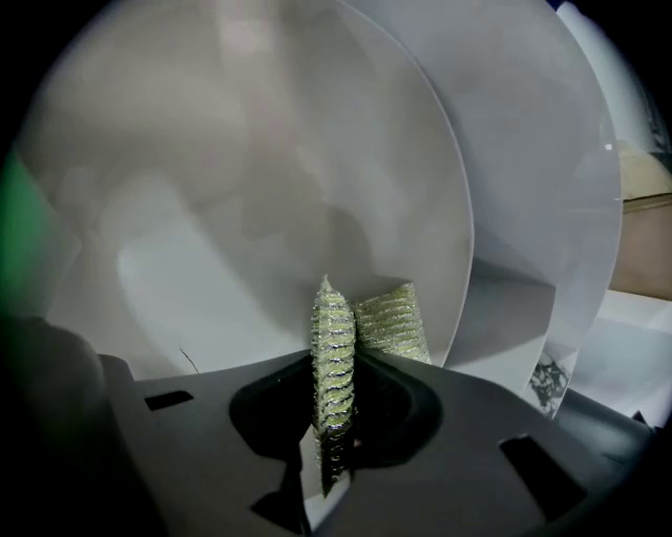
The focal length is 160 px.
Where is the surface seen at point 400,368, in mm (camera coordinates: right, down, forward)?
(30, 48, 67)

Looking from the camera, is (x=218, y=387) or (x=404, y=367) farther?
(x=404, y=367)

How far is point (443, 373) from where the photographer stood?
5.8 cm

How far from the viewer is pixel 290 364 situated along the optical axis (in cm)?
7.4

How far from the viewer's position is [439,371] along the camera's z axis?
2.37 inches

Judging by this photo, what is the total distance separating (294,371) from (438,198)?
0.441 feet

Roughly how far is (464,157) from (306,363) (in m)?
0.164

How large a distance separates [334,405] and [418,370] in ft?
0.158

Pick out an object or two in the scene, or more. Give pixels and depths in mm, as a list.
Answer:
- yellow-green glittery scrubber (336, 351): 82 mm

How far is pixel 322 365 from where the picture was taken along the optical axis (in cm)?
7.7

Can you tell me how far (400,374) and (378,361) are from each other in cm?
1.7

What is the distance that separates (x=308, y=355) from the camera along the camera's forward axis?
8.6 centimetres

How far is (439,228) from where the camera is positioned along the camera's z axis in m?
0.095

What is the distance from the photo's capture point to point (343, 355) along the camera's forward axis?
83 mm

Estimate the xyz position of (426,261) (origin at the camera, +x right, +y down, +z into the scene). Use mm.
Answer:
(58, -5, 98)

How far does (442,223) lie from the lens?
0.094 metres
